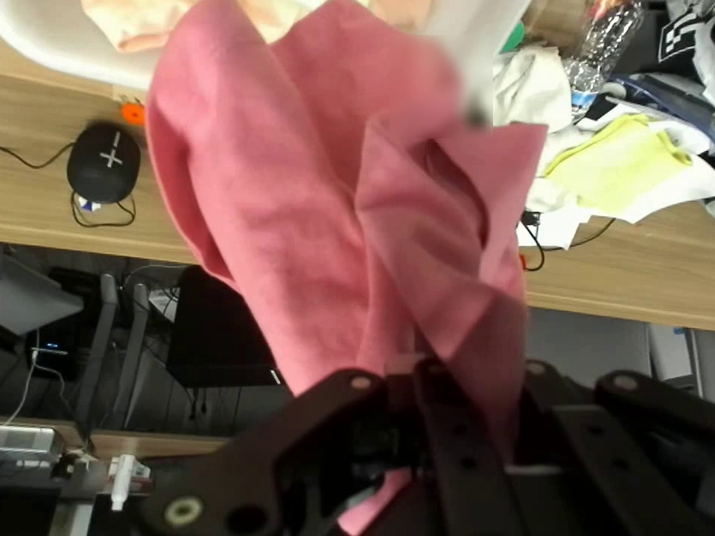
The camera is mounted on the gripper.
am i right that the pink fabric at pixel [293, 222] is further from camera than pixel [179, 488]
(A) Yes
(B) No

A

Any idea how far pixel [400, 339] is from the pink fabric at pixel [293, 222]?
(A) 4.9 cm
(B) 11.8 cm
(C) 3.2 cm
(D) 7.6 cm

A

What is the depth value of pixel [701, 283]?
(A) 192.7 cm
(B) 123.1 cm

B

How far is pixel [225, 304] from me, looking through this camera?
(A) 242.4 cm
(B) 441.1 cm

A

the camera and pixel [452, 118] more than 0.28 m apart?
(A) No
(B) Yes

A

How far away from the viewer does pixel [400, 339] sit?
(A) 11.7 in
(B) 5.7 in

B

